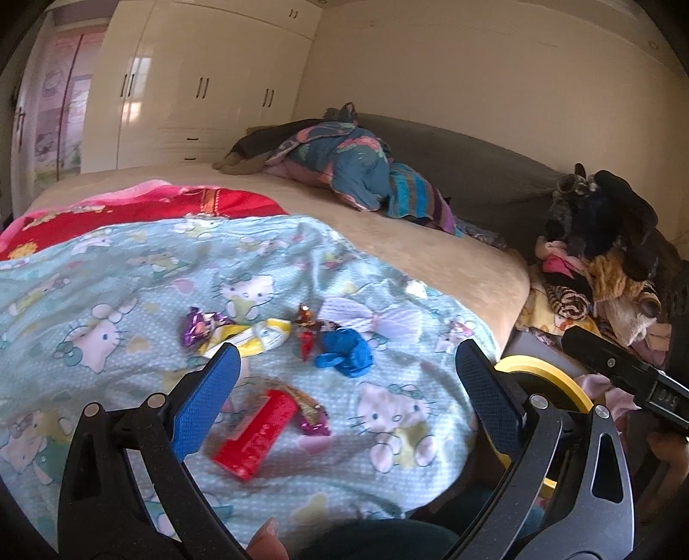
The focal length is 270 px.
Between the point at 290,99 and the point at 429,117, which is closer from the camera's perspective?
the point at 429,117

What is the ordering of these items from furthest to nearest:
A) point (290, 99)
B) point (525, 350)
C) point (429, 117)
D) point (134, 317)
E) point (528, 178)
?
point (290, 99)
point (429, 117)
point (528, 178)
point (525, 350)
point (134, 317)

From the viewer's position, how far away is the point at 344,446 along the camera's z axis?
0.21m

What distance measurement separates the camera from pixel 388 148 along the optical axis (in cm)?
156.2

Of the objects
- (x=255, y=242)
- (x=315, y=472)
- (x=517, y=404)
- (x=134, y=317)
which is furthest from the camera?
(x=255, y=242)

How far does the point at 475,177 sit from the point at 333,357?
5.340 ft

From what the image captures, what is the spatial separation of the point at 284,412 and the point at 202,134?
2.83m

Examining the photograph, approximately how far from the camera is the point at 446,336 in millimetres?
399

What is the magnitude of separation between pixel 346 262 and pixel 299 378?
29.6cm

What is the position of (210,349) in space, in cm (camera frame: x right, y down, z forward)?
(-13.9, 7.8, 24.3)

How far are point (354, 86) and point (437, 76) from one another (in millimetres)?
887

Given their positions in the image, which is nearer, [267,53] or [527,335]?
[527,335]

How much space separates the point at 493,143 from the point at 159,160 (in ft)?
9.46

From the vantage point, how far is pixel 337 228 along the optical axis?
860 mm

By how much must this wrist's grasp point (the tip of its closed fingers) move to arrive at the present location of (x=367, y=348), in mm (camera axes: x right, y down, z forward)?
(27, 51, 170)

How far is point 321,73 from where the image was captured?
2.37 m

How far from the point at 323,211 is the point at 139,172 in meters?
1.06

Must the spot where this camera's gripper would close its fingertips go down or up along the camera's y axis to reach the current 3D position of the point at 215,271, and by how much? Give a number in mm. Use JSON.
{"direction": "up", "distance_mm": 39}

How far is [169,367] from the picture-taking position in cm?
22.3

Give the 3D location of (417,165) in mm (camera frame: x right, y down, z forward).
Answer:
(515, -765, 1703)

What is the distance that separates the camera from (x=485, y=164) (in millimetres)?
1438

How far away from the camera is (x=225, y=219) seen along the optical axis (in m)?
0.55

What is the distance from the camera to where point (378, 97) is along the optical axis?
2018mm

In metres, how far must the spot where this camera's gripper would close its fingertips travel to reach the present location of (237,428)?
0.14

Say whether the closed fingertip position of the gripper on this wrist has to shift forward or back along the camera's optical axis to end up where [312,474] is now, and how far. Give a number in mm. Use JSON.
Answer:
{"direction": "forward", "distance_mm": 31}

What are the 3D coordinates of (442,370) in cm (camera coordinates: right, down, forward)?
(12.9, 12.6, 31.7)

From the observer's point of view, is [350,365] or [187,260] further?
[187,260]
